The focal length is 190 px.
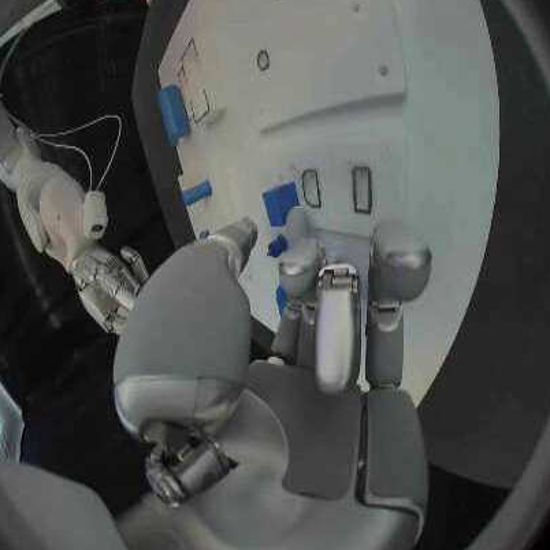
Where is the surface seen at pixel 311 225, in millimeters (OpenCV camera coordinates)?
(28, -31, 141)

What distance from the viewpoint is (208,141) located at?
0.189 meters

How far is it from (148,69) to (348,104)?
0.407m

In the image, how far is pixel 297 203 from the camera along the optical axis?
0.139 metres

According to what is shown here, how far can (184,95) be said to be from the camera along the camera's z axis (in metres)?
0.172

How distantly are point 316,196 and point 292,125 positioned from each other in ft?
0.150

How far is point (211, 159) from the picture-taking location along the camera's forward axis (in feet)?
0.654

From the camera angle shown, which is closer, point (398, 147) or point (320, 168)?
point (398, 147)

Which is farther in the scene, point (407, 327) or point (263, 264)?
point (263, 264)

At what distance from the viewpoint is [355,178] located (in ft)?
0.325

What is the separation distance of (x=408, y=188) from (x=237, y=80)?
5.62 inches

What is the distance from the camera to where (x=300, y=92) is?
93mm

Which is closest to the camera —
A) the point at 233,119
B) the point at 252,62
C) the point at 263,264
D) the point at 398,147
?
the point at 398,147

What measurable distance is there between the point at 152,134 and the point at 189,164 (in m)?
0.226

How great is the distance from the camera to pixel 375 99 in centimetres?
7.4

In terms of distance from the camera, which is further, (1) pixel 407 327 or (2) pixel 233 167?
(2) pixel 233 167

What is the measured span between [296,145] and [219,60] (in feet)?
0.322

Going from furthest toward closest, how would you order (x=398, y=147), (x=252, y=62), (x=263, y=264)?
(x=263, y=264) > (x=252, y=62) > (x=398, y=147)

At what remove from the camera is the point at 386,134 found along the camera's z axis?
3.03 inches

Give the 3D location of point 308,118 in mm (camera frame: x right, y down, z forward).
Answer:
(24, -84, 106)

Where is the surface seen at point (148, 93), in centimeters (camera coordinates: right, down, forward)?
(-27.0, -30.9, 26.0)

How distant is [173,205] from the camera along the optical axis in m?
0.412

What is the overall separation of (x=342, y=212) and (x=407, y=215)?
0.137 ft
